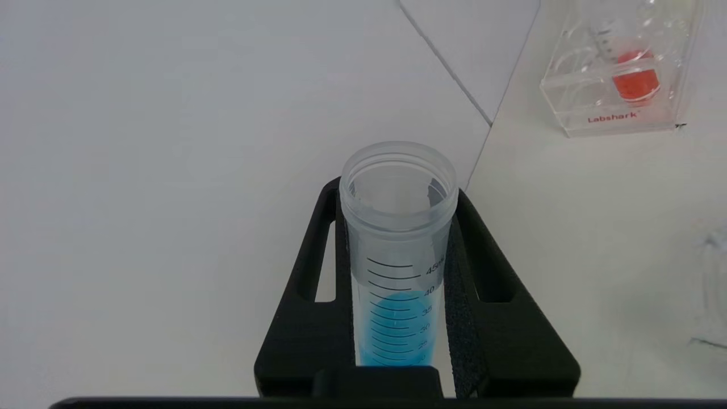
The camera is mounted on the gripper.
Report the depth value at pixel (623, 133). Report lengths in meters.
around 0.322 m
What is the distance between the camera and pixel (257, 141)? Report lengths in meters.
around 0.274 m
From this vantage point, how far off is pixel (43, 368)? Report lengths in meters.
around 0.199 m
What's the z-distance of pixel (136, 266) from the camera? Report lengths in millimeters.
around 226 mm
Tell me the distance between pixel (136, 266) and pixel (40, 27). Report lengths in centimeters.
around 14.4 cm
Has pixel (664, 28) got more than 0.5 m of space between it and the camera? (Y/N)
N
